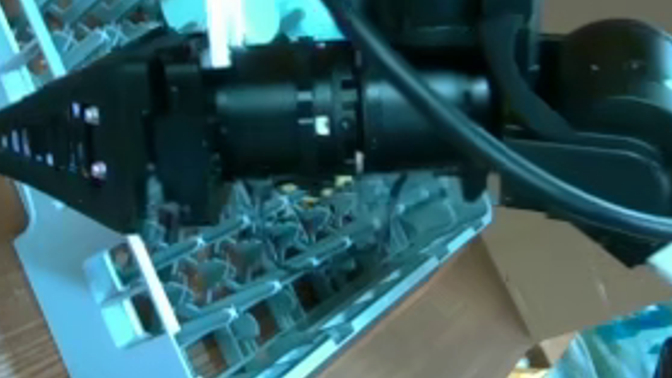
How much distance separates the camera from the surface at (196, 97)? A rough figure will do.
11 inches.
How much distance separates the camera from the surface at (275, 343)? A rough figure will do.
25 inches.
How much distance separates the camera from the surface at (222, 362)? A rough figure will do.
24 inches.
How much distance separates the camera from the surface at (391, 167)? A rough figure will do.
12 inches.
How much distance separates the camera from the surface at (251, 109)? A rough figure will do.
12 inches.
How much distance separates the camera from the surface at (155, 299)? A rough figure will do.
18 inches.
